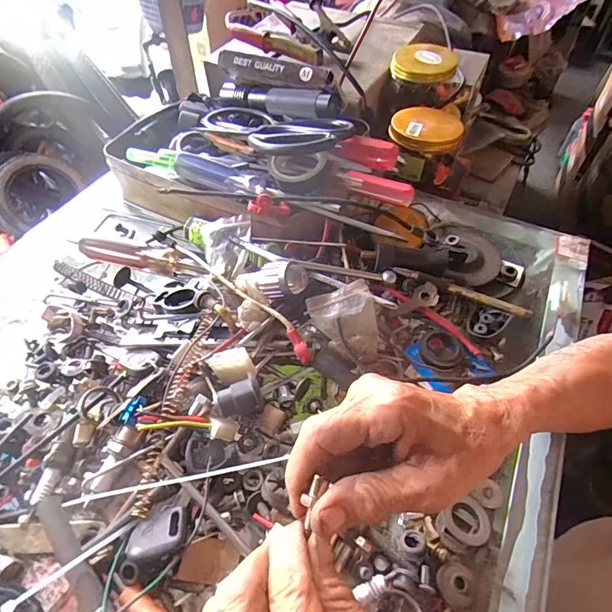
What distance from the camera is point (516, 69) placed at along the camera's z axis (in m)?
0.893

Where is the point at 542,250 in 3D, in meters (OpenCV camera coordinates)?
(0.255, -0.060, 0.453)

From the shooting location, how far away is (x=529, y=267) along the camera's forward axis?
43.7 centimetres

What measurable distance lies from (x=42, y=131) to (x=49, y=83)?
0.241 metres

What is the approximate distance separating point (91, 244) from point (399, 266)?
0.966 ft

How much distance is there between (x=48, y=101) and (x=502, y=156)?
2.138 metres

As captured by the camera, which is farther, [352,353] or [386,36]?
[386,36]

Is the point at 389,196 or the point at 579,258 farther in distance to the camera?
the point at 579,258

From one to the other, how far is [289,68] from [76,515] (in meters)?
0.447

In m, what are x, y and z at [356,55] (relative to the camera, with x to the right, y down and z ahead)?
(0.069, -0.342, 0.572)

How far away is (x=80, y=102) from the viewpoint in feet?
6.696

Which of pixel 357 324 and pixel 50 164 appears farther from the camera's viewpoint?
pixel 50 164

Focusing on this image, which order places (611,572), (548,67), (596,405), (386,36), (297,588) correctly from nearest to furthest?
(297,588)
(596,405)
(611,572)
(386,36)
(548,67)

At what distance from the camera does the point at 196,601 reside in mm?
251

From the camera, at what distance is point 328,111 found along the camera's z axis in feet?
1.453

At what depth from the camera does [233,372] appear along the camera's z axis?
0.317 metres

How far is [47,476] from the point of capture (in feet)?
0.938

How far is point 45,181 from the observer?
1996 mm

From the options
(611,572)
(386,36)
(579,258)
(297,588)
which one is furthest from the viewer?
(386,36)

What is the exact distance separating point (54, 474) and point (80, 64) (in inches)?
87.54

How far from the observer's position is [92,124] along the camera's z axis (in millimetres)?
2142

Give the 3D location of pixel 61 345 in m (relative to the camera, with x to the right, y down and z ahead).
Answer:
(-0.211, 0.034, 0.362)

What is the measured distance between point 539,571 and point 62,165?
228.6 centimetres
